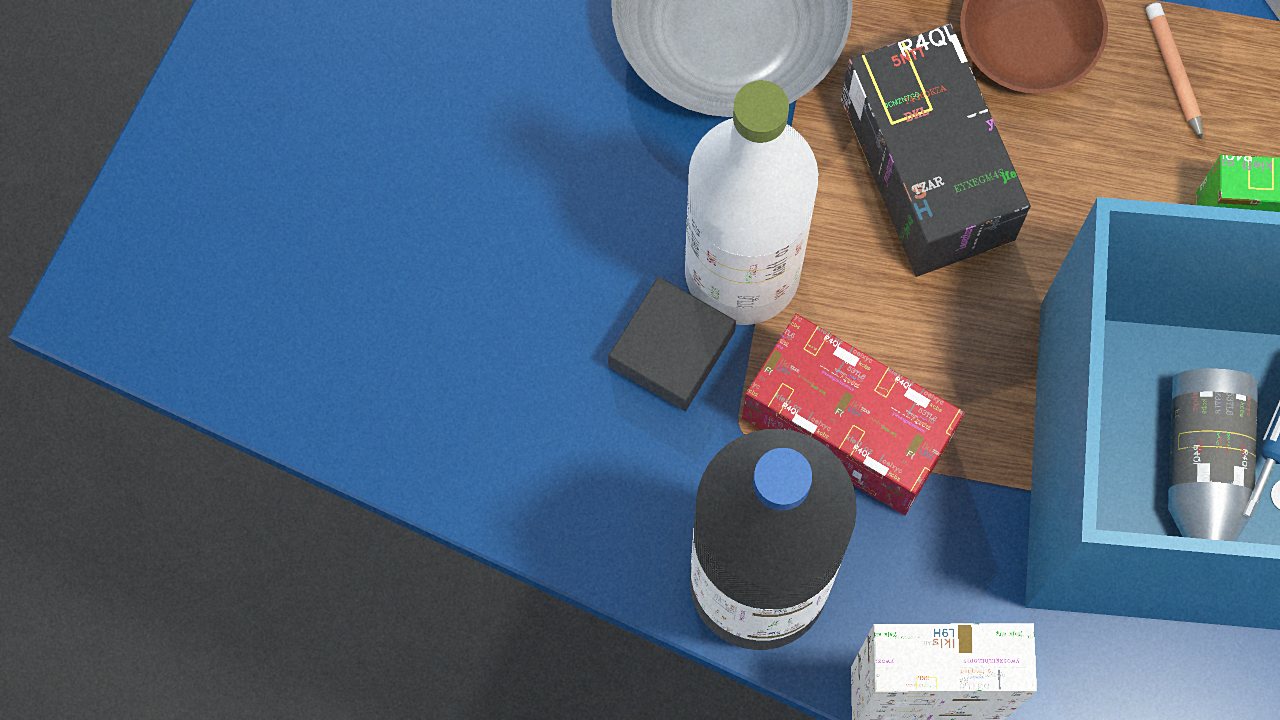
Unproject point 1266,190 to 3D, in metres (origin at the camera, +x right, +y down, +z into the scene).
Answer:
(0.394, -0.107, 1.595)

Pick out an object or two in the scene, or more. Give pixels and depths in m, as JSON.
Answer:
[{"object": "box", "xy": [671, 343], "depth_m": 1.623}, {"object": "bottle", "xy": [1212, 452], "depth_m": 1.573}]

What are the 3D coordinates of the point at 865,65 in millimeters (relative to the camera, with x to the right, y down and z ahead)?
(144, -188, 1621)

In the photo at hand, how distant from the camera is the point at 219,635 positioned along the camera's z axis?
232.4 cm

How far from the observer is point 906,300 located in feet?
5.437

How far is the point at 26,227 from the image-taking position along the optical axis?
242.7cm

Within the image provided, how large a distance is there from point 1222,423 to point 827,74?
1.155ft

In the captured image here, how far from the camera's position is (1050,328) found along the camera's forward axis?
159.6 centimetres

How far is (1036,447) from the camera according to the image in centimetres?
161.5

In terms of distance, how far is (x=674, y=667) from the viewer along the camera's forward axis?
231.4cm

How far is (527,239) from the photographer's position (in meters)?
1.671

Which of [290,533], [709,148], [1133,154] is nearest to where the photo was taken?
[709,148]

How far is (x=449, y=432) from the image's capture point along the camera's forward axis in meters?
1.637

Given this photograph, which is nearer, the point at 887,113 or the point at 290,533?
the point at 887,113

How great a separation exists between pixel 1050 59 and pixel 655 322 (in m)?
0.326

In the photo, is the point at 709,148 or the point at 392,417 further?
the point at 392,417

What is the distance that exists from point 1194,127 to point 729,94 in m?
0.309

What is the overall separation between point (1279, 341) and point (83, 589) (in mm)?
1177
